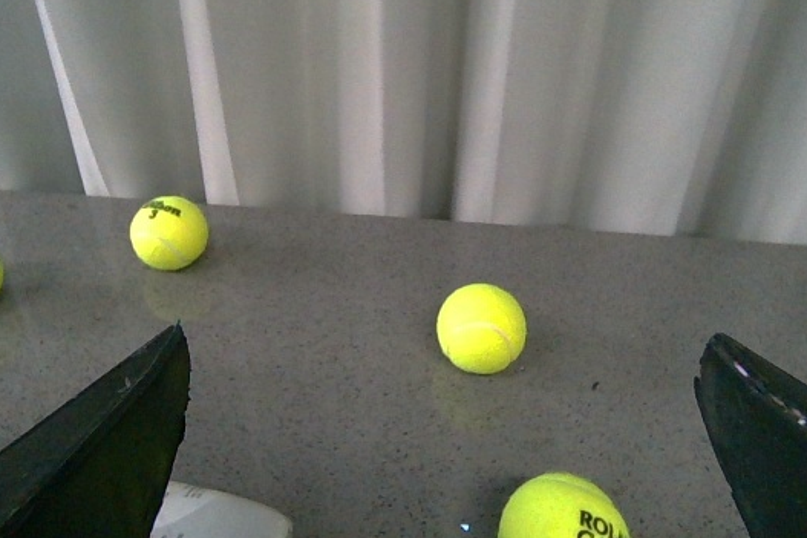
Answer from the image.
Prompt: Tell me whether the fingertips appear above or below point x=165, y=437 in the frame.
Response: above

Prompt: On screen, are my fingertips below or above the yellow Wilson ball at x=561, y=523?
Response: above

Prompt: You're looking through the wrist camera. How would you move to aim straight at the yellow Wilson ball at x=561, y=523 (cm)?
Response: right by 7.9, down by 21.2

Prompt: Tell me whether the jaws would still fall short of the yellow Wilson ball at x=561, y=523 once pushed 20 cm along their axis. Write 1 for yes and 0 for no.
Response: 0

